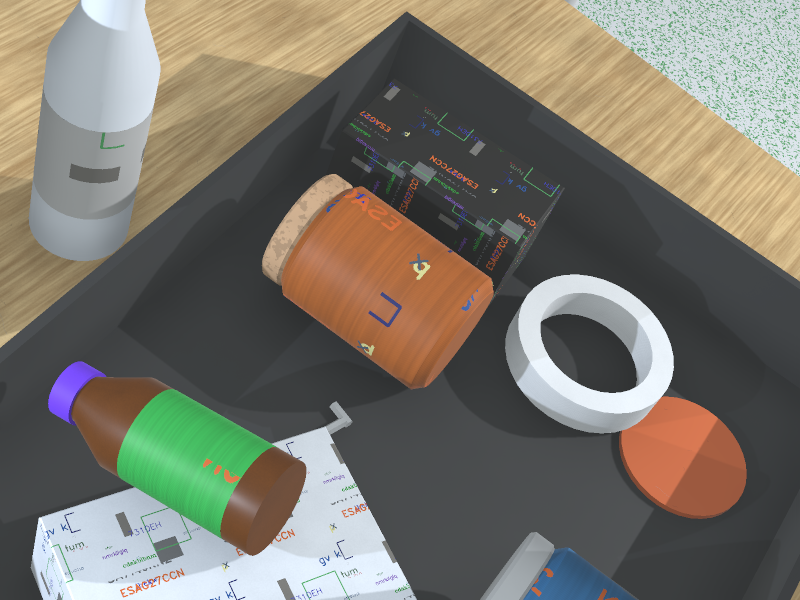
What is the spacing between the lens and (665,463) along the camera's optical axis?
83.9cm

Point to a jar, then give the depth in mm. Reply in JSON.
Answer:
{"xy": [376, 279], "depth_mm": 770}

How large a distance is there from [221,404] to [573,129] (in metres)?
0.302

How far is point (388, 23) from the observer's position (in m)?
1.020

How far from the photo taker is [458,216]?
82.4 centimetres

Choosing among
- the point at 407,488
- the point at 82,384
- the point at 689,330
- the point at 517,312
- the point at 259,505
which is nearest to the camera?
the point at 259,505

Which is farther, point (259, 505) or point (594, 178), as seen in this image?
point (594, 178)

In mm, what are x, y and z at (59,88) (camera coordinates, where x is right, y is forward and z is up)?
(-179, 708, 111)

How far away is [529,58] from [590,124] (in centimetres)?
7.4

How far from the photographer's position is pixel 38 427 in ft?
2.414

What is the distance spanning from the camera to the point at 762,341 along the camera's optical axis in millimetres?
908

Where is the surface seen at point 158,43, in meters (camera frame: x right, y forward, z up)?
(-0.168, 0.938, 0.178)

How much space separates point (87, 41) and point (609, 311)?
14.97 inches

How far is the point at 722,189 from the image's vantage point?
40.03 inches

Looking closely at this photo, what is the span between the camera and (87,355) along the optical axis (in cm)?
77.1

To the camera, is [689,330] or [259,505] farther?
[689,330]

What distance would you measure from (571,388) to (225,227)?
0.780 feet

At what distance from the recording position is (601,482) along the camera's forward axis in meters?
0.822
